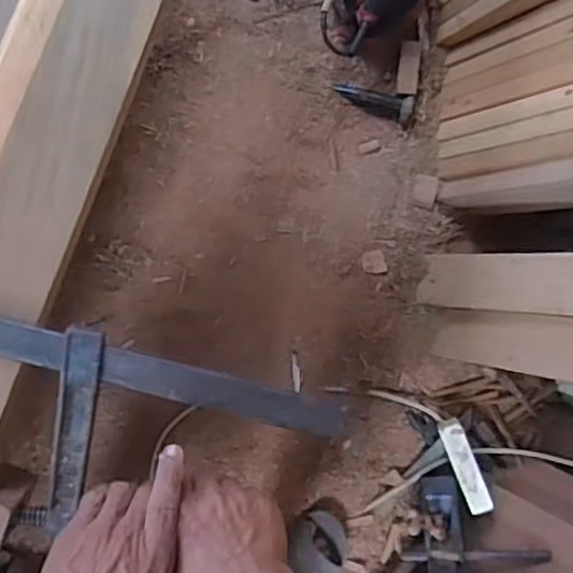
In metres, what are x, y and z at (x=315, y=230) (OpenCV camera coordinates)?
(0.053, -0.103, 1.224)

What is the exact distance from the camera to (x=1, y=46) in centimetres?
53.9

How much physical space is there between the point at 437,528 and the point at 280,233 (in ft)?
1.912

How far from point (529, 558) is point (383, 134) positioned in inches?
30.85

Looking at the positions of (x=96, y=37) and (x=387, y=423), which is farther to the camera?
(x=387, y=423)

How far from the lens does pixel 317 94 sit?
124.8 cm

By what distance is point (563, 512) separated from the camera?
3.889 feet

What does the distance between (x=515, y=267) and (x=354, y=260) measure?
28.7 centimetres

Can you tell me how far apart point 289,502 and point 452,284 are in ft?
1.550

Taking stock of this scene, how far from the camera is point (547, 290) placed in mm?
994

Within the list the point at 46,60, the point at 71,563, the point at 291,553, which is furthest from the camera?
the point at 291,553

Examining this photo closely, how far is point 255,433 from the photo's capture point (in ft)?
3.913

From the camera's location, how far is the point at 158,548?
48.2 cm

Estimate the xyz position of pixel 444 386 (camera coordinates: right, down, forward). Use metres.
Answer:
(0.287, 0.182, 1.235)

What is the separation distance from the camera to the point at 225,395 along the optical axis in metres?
0.514

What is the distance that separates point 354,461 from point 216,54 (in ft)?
2.574

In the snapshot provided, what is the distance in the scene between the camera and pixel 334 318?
3.934 feet

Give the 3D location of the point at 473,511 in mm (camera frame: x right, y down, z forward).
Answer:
(319, 384, 1168)

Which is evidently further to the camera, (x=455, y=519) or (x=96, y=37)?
(x=455, y=519)

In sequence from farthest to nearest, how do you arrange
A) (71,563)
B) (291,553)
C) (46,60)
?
(291,553)
(46,60)
(71,563)

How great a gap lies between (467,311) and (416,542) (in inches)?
16.68

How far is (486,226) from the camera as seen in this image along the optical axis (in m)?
1.321

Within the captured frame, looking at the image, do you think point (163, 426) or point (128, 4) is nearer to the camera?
point (128, 4)
